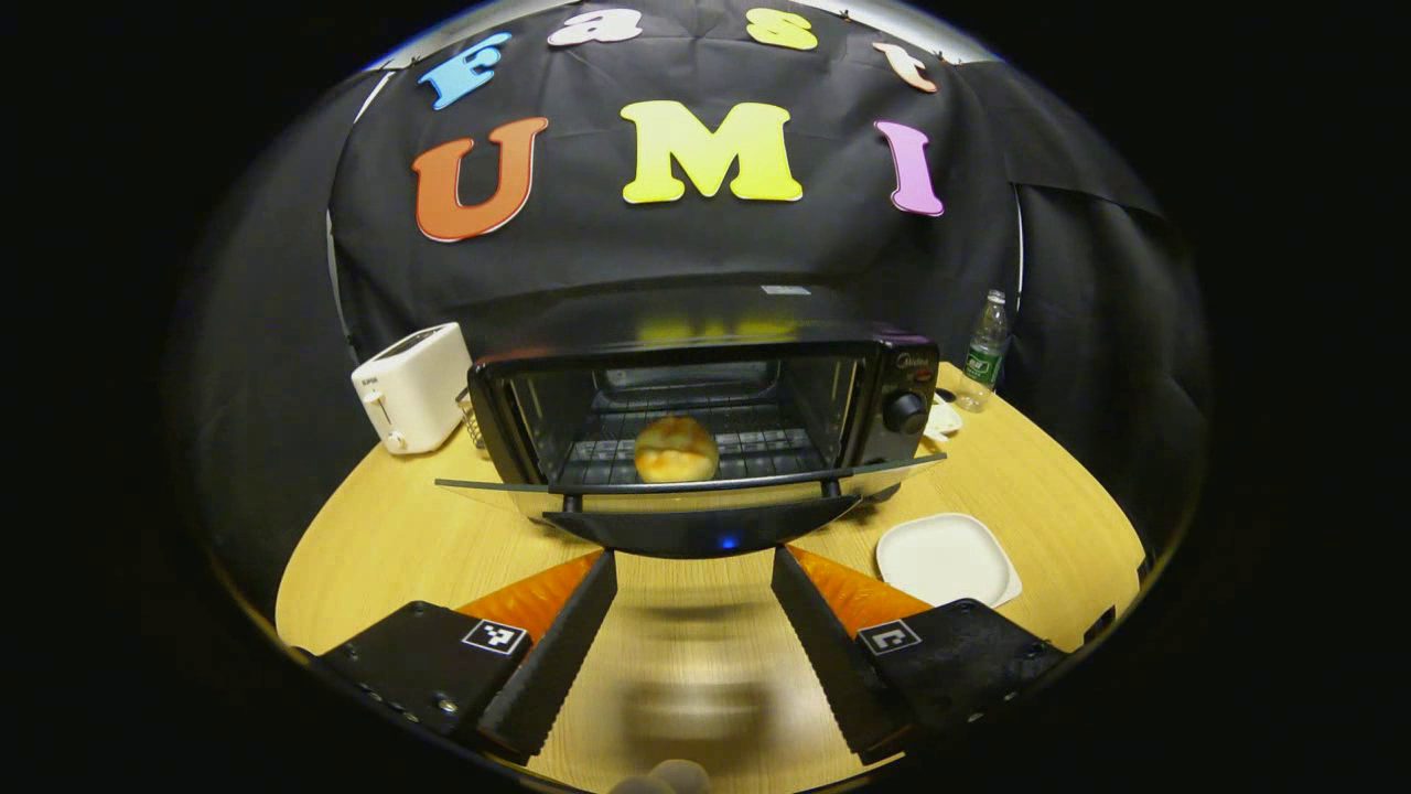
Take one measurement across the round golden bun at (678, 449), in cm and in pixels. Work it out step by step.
Real span ≈ 5.8 cm
Edge pixels: (635, 449), (715, 449)
Apparent span = 715 - 635 = 80 px
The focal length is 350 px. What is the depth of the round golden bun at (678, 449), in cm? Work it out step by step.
Depth = focal length * real span / apparent span = 350 * 5.8 / 80 = 25.4 cm
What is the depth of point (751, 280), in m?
0.568
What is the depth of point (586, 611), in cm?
10.0
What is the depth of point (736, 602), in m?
0.220
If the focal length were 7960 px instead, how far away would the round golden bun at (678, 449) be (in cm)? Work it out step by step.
Depth = focal length * real span / apparent span = 7960 * 5.8 / 80 = 577.1 cm
